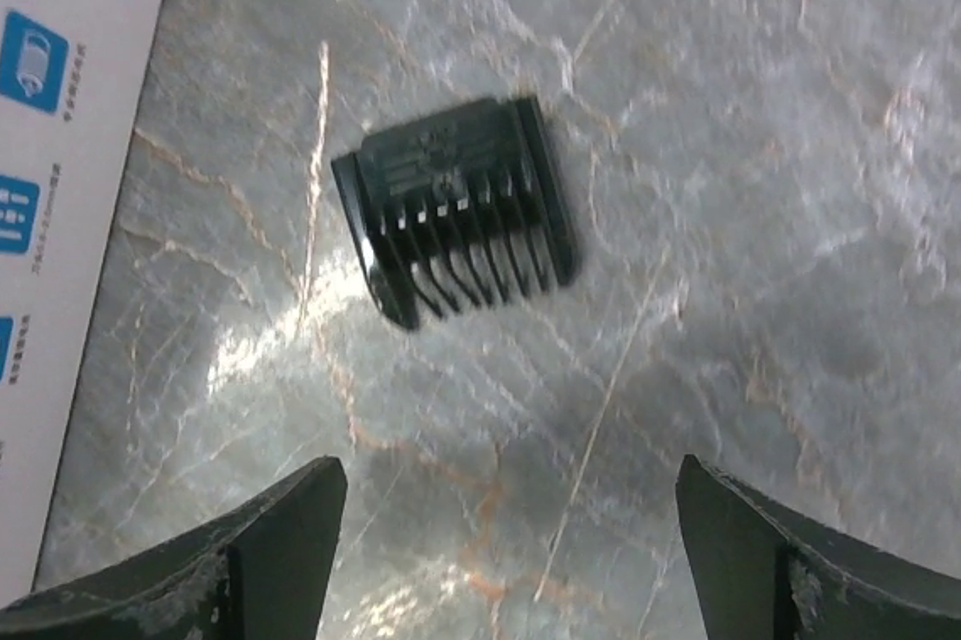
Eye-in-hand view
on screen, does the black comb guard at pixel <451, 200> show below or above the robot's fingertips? Above.
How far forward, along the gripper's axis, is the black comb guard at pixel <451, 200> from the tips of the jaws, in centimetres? Roughly 4.6cm.
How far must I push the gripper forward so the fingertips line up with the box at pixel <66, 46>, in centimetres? Roughly 6.0cm.
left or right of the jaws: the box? Left.
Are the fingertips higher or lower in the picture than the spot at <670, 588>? Higher.
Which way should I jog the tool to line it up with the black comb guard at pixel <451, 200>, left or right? Left.
